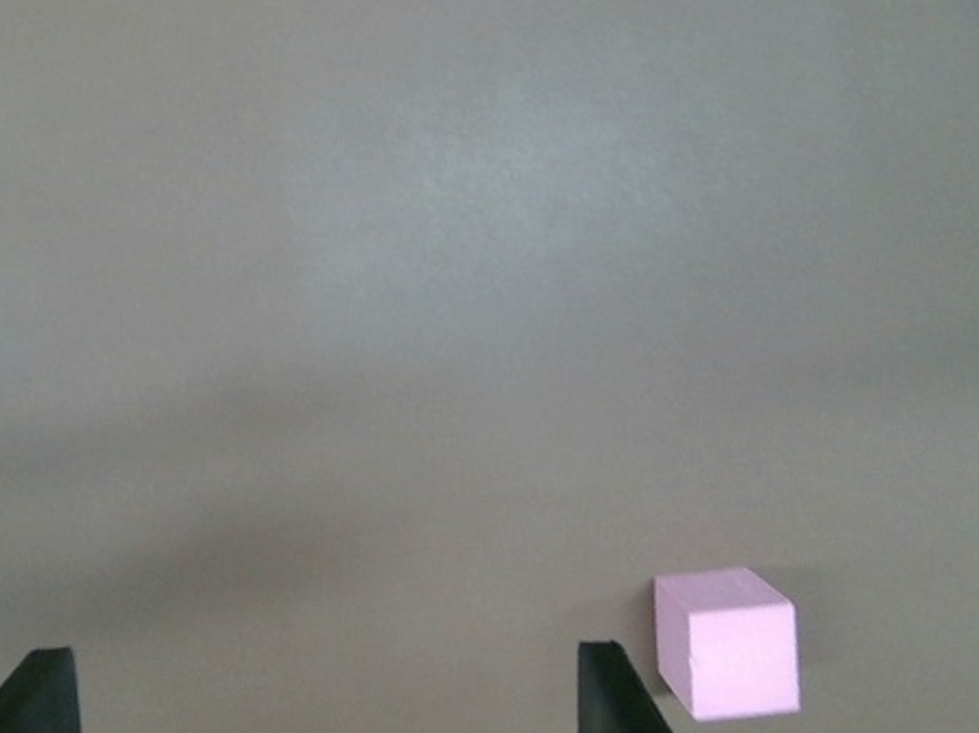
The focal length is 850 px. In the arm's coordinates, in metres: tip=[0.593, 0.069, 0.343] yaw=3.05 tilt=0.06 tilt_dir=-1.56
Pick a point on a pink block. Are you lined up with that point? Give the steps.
Pink block: pixel (725, 628)
Where the gripper would land: (367, 411)
Offset right in the image ≈ 0.197 m
Offset up in the image ≈ -0.118 m
Image right, in the arm's axes = (cos(yaw), sin(yaw)) = (cos(3.05), sin(3.05)) = (-0.996, 0.091)
Image up, in the arm's axes = (-sin(yaw), cos(yaw)) = (-0.091, -0.996)
Move = offset right × image right + offset up × image up = 0.197 × (-0.996, 0.091) + (-0.118) × (-0.091, -0.996) = (-0.185, 0.135) m
Goal = tip + move = (0.593, 0.069) + (-0.185, 0.135) = (0.408, 0.204) m
Distance to move = √((-0.185)² + 0.135²) = 0.229 m
Lined up (within 0.02 m)? 0.229 ≥ 0.02, so no
